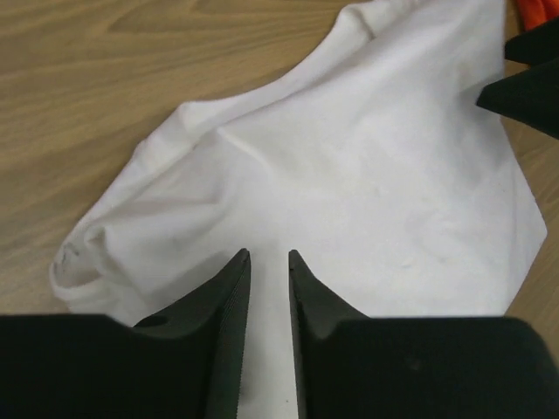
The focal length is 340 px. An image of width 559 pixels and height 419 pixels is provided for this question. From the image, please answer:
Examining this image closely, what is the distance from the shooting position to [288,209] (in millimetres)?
187

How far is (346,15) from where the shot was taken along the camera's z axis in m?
0.219

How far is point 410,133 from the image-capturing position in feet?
0.683

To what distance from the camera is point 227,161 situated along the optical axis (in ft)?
0.568

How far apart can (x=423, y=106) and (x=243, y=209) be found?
0.130 m

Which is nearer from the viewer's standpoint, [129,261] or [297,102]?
[129,261]

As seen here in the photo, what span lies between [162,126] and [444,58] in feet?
0.569

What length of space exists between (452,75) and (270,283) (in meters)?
0.175

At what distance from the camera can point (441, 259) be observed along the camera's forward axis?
0.226 metres

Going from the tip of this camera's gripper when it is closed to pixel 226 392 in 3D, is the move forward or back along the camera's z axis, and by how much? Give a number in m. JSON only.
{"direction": "back", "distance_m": 0.068}

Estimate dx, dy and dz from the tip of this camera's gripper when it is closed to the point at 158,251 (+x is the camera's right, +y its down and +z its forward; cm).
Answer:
(-5.0, -0.1, 0.8)

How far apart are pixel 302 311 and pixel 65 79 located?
0.151 meters

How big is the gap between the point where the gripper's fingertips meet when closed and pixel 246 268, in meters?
0.023

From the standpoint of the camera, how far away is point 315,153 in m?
0.187

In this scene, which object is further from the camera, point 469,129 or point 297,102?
point 469,129

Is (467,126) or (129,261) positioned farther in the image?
(467,126)

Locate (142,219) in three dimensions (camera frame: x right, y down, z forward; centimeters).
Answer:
(-6.3, 0.3, 15.4)

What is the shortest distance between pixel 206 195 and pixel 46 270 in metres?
0.077

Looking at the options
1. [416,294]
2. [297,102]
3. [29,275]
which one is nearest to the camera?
[29,275]

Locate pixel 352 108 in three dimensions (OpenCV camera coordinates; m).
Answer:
(0.039, -0.058, 0.190)

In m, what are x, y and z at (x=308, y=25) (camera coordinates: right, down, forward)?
(0.017, -0.117, 0.211)

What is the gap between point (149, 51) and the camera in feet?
0.556

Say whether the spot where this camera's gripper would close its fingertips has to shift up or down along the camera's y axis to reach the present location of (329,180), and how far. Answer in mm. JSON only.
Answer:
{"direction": "up", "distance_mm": 38}

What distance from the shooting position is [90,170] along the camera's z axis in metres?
0.157

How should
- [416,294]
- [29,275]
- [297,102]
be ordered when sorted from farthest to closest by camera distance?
[416,294]
[297,102]
[29,275]

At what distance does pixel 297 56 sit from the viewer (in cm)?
20.7

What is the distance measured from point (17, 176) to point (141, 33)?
0.291 feet
